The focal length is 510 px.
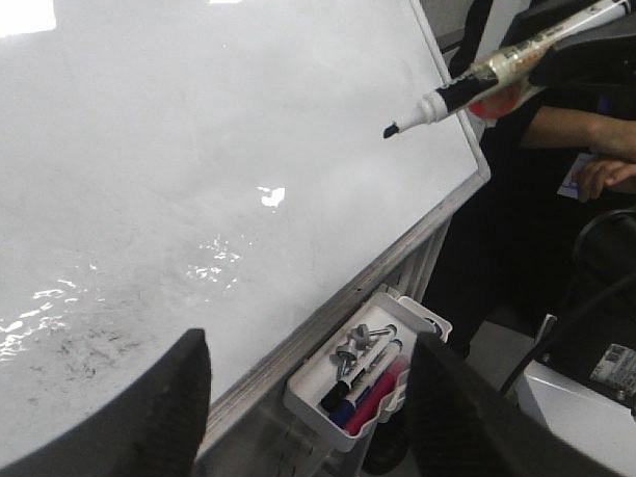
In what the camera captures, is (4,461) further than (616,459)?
No

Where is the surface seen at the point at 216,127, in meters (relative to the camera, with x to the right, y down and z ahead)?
(-0.069, -0.076, 0.345)

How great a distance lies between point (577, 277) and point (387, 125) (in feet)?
0.78

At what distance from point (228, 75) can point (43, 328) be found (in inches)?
8.15

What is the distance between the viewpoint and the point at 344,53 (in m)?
0.48

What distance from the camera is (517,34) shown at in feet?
0.79

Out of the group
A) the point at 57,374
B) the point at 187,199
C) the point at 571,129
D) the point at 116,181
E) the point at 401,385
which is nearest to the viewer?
the point at 57,374

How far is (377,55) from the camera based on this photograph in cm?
52.4

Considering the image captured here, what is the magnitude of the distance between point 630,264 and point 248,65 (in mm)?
366

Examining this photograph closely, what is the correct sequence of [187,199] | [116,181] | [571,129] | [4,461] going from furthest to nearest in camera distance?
[571,129]
[187,199]
[116,181]
[4,461]

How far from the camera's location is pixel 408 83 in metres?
0.56

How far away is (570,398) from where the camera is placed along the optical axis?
1.670ft

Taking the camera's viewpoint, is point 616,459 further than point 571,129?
No

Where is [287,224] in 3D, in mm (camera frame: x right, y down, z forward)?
(-23, -10, 379)

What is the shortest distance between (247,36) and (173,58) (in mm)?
77

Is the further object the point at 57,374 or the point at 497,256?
the point at 497,256

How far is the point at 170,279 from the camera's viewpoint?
30.0 cm

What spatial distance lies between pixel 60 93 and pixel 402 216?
0.32 meters

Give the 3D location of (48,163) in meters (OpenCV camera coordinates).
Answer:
(-0.137, -0.038, 0.261)

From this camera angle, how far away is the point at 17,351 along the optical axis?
0.778ft

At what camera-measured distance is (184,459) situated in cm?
9.1

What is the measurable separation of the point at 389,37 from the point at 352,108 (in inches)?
5.16

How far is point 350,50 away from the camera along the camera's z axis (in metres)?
0.49
